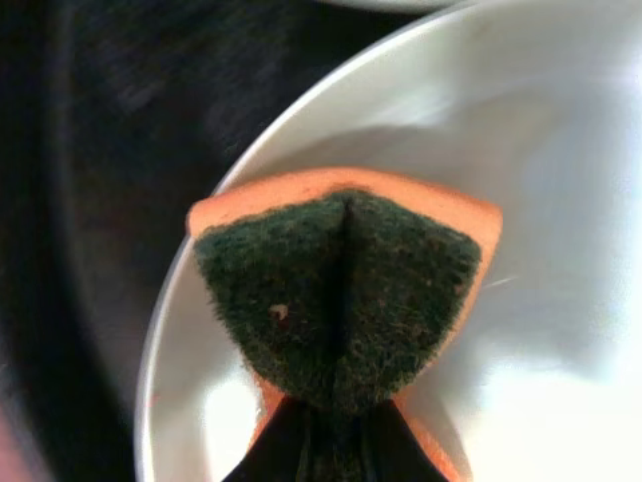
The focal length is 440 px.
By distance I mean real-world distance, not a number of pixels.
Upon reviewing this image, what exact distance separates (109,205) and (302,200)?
2.28 inches

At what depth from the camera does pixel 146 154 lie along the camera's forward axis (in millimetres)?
109

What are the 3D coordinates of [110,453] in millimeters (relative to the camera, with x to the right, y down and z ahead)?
(-57, 57, 118)

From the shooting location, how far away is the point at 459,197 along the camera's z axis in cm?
8.8

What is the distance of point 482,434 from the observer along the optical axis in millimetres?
102

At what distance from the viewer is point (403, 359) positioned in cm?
7.9

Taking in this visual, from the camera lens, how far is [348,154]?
0.294 ft

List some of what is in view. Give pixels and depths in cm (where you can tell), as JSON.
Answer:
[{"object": "folded orange-and-green sponge", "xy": [339, 301], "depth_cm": 8.4}, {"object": "plate", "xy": [599, 268]}]

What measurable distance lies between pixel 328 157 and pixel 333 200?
1.2cm

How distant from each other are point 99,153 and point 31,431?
7.9 centimetres

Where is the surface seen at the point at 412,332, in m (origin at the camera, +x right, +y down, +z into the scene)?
(0.017, 0.017, 0.080)

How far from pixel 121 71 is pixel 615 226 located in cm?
12.1

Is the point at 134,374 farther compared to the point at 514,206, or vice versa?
the point at 134,374

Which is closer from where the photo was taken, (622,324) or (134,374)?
(622,324)

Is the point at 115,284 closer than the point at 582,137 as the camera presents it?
No

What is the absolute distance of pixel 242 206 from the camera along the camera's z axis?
84 millimetres

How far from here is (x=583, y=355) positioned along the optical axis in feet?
0.313

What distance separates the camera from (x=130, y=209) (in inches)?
4.36
